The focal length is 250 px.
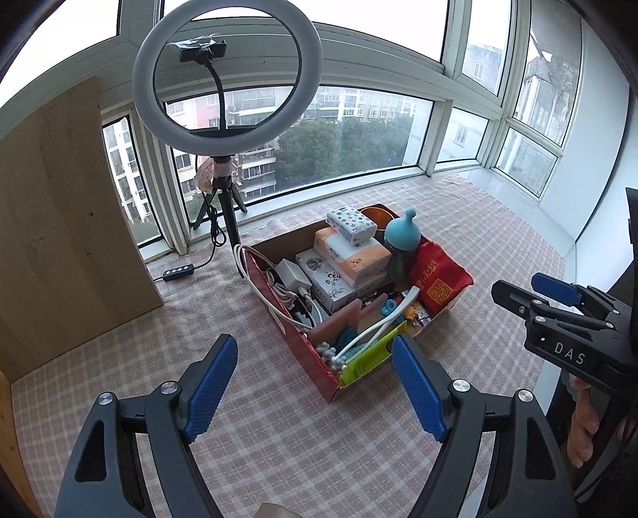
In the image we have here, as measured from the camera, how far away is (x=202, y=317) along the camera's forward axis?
38.0 cm

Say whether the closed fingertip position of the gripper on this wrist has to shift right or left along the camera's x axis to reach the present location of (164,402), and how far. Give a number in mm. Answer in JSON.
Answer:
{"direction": "left", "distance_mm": 53}

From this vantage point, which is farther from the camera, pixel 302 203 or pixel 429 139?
pixel 429 139

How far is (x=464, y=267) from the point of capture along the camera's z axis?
51.4cm

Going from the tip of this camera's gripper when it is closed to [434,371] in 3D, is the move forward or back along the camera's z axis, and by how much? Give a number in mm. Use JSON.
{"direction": "back", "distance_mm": 46}

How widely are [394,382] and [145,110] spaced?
0.516 meters

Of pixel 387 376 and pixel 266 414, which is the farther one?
pixel 387 376

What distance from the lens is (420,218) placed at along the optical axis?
63.5 cm

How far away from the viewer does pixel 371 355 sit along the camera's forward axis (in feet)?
1.072

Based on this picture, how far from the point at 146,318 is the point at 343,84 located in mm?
650

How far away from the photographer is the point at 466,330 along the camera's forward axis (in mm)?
394

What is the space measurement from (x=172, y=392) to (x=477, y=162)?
1.625 metres

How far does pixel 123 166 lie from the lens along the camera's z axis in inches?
12.85

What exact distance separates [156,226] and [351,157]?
557 mm

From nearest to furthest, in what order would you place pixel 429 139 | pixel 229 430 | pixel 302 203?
pixel 229 430 → pixel 302 203 → pixel 429 139

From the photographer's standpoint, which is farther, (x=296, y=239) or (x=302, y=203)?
(x=302, y=203)

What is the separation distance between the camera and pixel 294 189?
2.059 ft

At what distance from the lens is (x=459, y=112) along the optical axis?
0.784 meters

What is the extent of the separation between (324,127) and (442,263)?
435mm

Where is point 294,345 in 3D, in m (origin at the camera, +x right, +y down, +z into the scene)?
(-0.030, 0.105, 0.328)

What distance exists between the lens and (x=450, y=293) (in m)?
0.364

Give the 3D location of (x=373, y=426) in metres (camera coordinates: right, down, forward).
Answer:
(0.080, 0.216, 0.281)

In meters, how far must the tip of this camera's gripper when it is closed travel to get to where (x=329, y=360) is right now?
0.171

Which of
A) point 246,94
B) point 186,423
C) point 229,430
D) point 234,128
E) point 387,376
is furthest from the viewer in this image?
point 246,94

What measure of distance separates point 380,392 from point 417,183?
74.1cm

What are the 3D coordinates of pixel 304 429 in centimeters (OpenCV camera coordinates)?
(-1.5, 21.3, 27.7)

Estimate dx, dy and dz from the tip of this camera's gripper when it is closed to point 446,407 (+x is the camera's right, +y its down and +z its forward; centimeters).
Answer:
(4.6, 1.3, -6.4)
